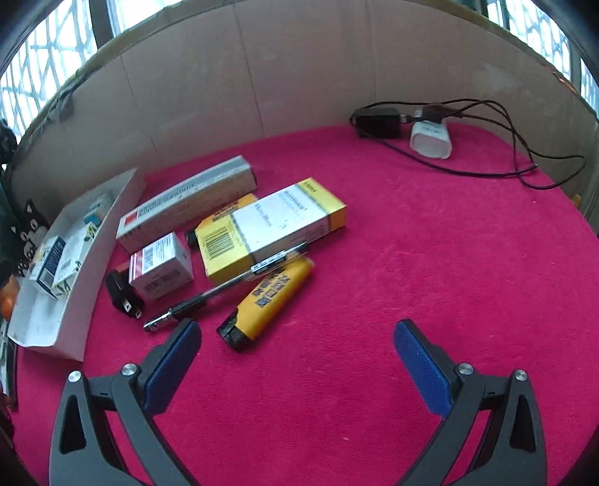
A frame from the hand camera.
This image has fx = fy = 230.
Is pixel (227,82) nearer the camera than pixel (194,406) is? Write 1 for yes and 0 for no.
0
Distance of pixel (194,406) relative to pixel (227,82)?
383 millimeters.
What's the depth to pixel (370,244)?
171 millimeters.
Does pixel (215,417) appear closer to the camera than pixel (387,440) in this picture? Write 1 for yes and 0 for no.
0
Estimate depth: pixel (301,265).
155 millimeters.
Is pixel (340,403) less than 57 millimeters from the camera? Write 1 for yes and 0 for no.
0
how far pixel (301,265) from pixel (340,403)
92 millimeters.
